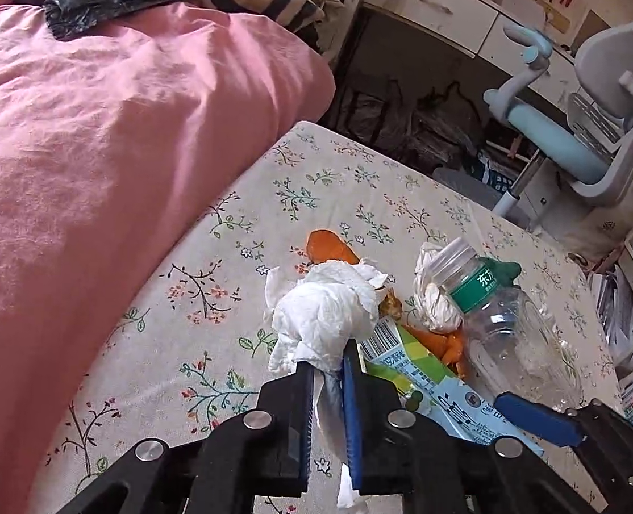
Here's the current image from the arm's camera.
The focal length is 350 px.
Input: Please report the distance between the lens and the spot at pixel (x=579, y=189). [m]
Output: 0.650 m.
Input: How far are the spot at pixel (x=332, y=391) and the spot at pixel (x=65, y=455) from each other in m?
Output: 0.144 m.
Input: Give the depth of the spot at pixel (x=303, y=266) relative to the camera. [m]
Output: 0.271 m.
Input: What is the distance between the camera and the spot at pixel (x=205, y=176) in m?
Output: 0.286 m.
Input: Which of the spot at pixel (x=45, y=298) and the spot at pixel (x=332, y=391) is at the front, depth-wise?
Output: The spot at pixel (x=332, y=391).
